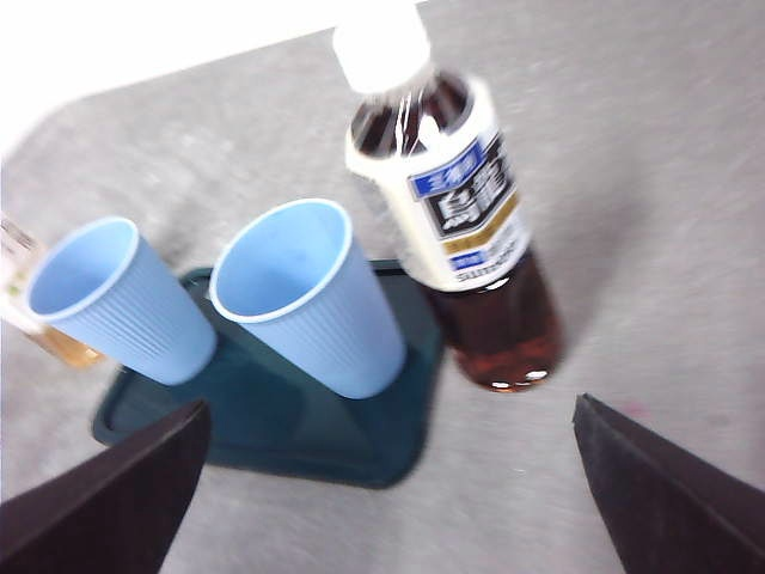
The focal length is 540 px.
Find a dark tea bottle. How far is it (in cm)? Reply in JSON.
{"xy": [423, 140], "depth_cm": 18.1}
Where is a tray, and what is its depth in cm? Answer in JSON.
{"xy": [280, 423], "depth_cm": 34.3}
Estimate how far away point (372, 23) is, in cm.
17.4
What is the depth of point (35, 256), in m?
0.403
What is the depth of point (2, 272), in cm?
38.2
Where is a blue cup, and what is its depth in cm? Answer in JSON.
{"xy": [108, 298], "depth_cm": 32.3}
